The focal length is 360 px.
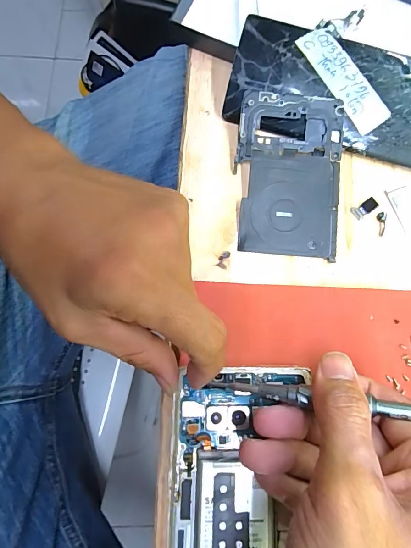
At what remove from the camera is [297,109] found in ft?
0.703

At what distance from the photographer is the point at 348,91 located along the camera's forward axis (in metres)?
0.212

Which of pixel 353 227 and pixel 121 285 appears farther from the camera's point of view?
pixel 353 227

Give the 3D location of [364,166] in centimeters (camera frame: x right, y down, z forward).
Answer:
(10.4, -7.0, 21.8)

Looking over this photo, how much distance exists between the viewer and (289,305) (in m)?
0.203

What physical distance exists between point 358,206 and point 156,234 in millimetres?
141

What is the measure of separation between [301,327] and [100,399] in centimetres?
38.2

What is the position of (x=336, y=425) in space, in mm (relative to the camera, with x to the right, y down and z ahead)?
(50, 57, 135)

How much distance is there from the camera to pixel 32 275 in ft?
0.500

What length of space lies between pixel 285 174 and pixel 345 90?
0.066 metres

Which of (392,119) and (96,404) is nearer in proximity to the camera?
(392,119)

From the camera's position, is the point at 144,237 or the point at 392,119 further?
the point at 392,119

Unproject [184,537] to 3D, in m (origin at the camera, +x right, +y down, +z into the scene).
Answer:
(-0.009, 0.125, 0.183)

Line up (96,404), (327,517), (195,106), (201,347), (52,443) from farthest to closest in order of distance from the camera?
(96,404) → (52,443) → (195,106) → (201,347) → (327,517)

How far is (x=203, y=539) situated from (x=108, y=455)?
34.2 centimetres

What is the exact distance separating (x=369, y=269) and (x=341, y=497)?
5.20 inches

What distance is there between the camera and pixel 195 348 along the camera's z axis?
148 mm

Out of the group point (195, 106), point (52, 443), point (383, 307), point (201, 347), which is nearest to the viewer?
point (201, 347)

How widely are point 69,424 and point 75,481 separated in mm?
54

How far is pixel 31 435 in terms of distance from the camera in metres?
0.372

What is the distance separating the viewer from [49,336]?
0.381 m

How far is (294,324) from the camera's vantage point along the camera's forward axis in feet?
0.659

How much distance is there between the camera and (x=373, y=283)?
205 mm
